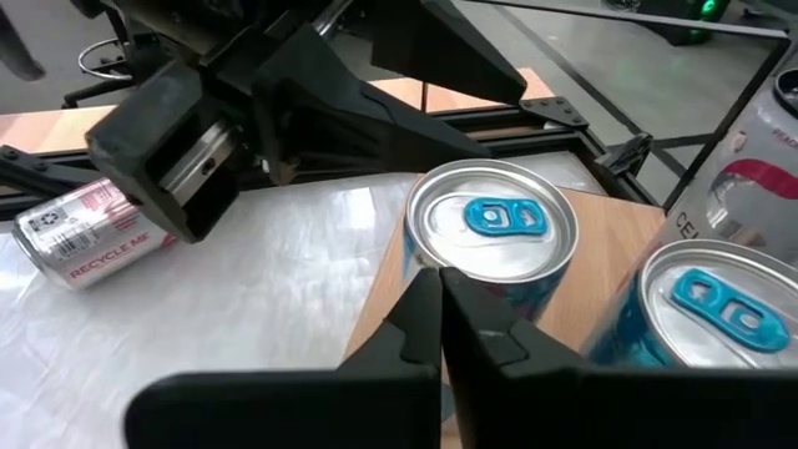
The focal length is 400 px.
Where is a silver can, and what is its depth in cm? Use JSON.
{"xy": [84, 235], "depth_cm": 27.6}
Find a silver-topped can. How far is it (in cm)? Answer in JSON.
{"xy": [491, 226], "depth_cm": 12.1}
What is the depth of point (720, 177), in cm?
15.0
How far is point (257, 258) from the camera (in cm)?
32.8
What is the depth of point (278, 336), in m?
0.282
